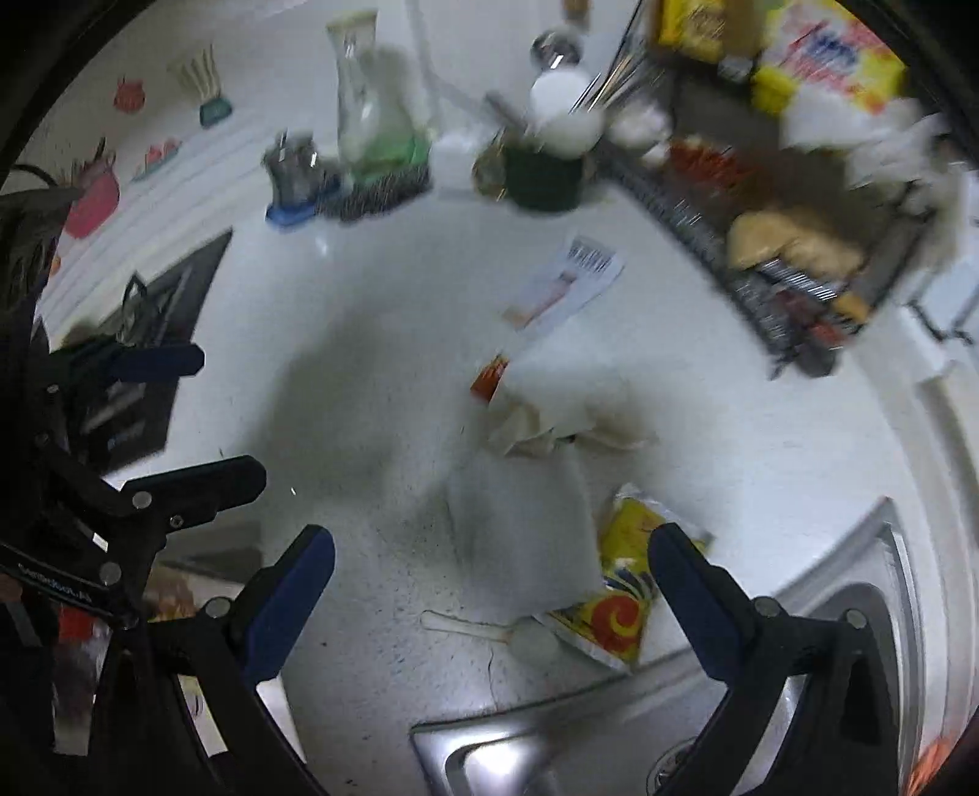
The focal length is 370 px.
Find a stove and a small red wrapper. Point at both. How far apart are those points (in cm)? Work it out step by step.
Stove: at (192, 299), depth ≈ 35.7 cm
Small red wrapper: at (486, 380), depth ≈ 23.5 cm
Offset across the image ≈ 42.1 cm
Depth offset = 35.7 - 23.5 = 12.2 cm
Straight-line distance = √(offset across the image² + depth offset²) = √(42.1² + 12.2²) = 43.8 cm
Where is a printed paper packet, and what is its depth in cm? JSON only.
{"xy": [565, 284], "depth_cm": 27.8}
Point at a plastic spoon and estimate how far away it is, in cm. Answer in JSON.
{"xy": [489, 630], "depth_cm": 17.1}
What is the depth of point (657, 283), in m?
0.27
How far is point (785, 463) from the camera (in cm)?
18.9
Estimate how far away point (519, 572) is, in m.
0.18
